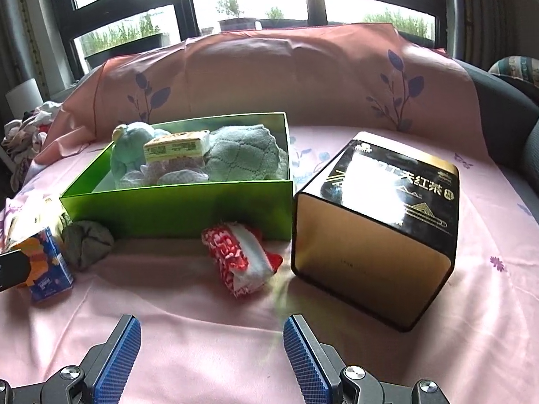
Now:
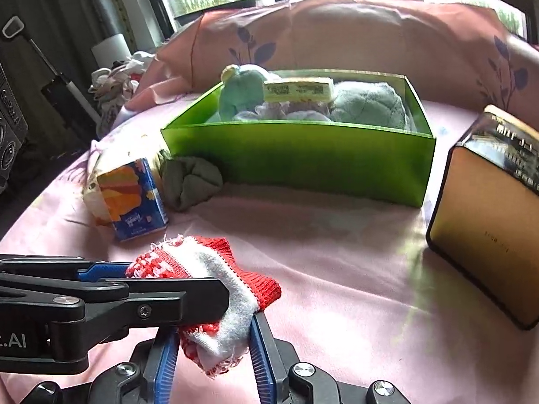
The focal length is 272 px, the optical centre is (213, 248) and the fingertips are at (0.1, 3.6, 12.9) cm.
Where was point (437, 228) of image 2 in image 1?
[300, 261]
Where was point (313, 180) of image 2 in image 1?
[191, 231]
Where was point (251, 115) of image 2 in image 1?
[137, 174]
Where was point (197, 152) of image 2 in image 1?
[91, 217]
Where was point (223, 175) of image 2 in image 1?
[114, 235]
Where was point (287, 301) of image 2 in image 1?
[169, 340]
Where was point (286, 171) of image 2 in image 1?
[168, 225]
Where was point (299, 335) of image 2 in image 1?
[180, 367]
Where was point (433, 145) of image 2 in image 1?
[291, 187]
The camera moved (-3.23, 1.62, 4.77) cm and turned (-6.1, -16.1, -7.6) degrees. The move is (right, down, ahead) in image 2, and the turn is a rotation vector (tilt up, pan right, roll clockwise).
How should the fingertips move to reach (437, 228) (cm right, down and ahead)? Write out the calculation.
Match in image 1: (300, 261)
Lens distortion: too large to triangulate
Depth by eye ≈ 14.9 cm
Right of the camera ≈ 16.4 cm
Down from the camera ≈ -1.5 cm
From the fingertips = (right, down, depth) − fingertips = (16.4, -1.5, 14.9) − (0.1, 3.6, 12.9) = (16.3, -5.1, 2.0) cm
Between the fingers? no
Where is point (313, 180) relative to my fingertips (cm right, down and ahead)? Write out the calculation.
Match in image 1: (191, 231)
Lens distortion: too large to triangulate
Depth by eye ≈ 23.3 cm
Right of the camera ≈ 9.2 cm
Down from the camera ≈ -6.3 cm
From the fingertips = (right, down, depth) − fingertips = (9.2, -6.3, 23.3) − (0.1, 3.6, 12.9) = (9.1, -9.9, 10.4) cm
Between the fingers? no
